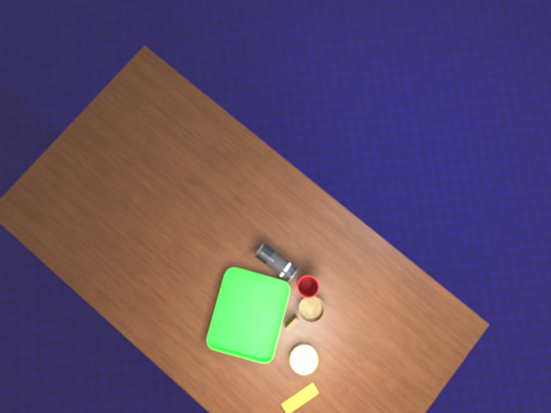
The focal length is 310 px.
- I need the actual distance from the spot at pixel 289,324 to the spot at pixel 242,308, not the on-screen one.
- Approximately 16 cm.
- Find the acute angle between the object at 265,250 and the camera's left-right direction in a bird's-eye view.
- Approximately 37 degrees.
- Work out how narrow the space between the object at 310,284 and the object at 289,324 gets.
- Approximately 7 cm.
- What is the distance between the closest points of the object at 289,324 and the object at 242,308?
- Approximately 1 cm.
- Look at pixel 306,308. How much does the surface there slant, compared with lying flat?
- Approximately 0 degrees.
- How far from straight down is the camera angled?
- Approximately 6 degrees.
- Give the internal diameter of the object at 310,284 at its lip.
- Approximately 6 cm.
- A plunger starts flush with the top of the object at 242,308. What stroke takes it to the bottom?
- Approximately 2 cm.
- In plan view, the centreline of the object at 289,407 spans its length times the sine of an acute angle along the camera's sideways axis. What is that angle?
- Approximately 57 degrees.
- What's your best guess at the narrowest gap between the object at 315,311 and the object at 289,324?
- Approximately 1 cm.
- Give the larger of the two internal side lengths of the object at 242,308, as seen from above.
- Approximately 24 cm.
